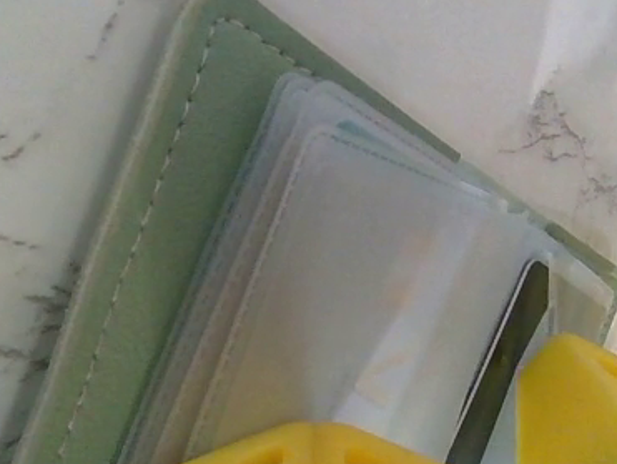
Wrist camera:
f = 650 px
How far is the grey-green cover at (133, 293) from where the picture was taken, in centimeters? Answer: 7.9 cm
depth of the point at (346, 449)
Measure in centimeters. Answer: 8.1 cm
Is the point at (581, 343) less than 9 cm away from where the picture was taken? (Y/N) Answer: N
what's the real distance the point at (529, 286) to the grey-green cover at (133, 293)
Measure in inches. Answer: 3.9 in
